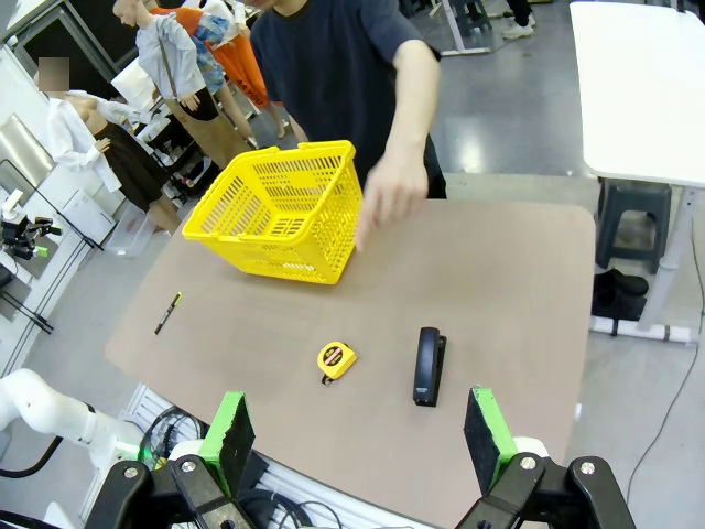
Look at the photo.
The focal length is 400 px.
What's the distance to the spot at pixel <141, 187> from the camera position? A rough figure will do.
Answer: about 2.2 metres
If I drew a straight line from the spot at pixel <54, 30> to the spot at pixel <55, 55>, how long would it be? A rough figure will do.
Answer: about 0.3 metres
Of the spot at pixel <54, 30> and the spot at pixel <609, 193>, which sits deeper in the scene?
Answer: the spot at pixel <54, 30>
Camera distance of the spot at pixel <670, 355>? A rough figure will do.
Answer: about 1.2 metres
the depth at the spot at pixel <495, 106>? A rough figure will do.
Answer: about 2.4 metres
